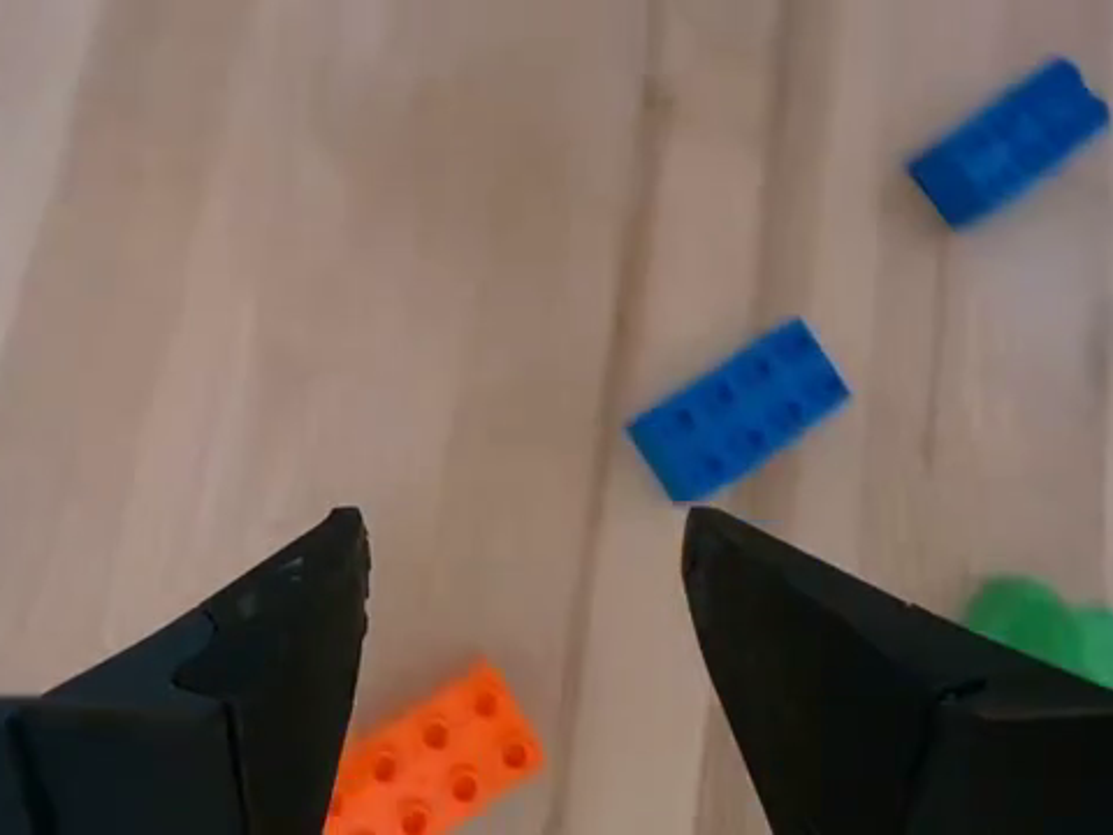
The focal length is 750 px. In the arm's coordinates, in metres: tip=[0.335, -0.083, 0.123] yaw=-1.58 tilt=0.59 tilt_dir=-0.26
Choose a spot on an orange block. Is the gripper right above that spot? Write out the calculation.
Orange block: at (430, 754)
Where the gripper would land: (425, 575)
Error right in the image ≈ -0.001 m
Error up in the image ≈ -0.048 m
Image right, in the arm's axes = (cos(yaw), sin(yaw)) = (cos(-1.58), sin(-1.58)) = (-0.009, -1.000)
Image up, in the arm's axes = (-sin(yaw), cos(yaw)) = (1.000, -0.009)
Move = error right · image right + error up · image up = -0.001 · (-0.009, -1.000) + (-0.048) · (1.000, -0.009) = (-0.048, 0.001) m
New position = tip + move = (0.335, -0.083) + (-0.048, 0.001) = (0.287, -0.082) m
Length of the move = √((-0.048)² + 0.001²) = 0.048 m
Lined up (within 0.02 m)? 0.048 ≥ 0.02, so no
